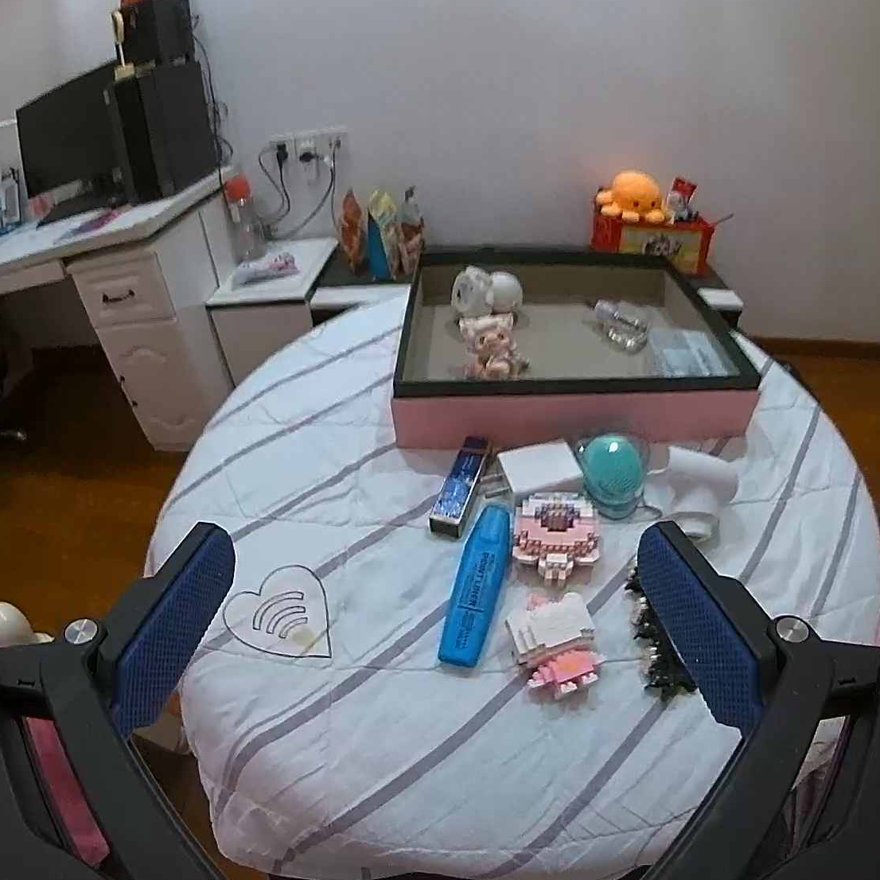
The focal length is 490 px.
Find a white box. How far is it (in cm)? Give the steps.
Position in the image: (538, 467)
Opposite edges: (503, 475), (578, 464)
Span in the image = sqrt((578 - 503)^2 + (475 - 464)^2) = 76 px
Real span ≈ 5.0 cm
Depth = focal length * real span / span in the image = 490 * 5.0 / 76 = 32.2 cm
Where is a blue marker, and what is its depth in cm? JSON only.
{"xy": [478, 583], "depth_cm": 25.3}
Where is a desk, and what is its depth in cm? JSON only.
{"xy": [73, 266], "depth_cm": 98.5}
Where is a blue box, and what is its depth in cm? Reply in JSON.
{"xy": [461, 488], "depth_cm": 31.0}
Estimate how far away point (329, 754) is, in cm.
18.5
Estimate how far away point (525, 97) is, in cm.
120.6
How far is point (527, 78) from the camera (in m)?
1.169
